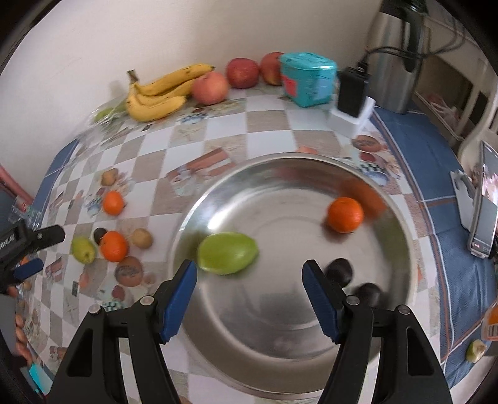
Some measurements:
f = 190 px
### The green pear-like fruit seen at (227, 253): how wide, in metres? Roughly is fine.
~0.04 metres

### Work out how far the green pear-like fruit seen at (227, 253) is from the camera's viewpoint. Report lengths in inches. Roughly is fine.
~6 inches

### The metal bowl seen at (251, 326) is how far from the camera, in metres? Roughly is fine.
~0.15 metres

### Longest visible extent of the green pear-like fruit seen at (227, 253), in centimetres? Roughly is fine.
~5 centimetres

